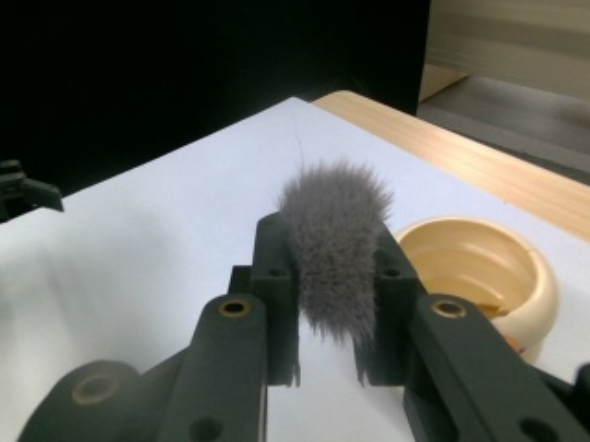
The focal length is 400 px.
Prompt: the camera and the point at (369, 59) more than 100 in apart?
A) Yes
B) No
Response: B) No

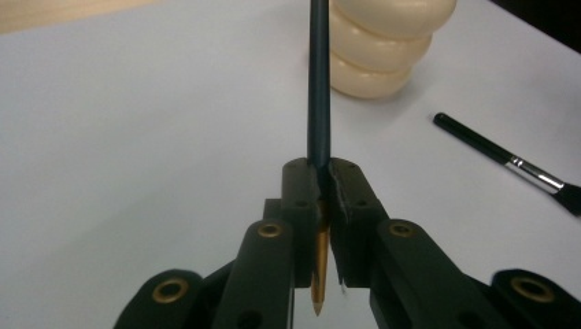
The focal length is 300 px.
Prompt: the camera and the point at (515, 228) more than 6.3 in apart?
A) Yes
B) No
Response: A) Yes

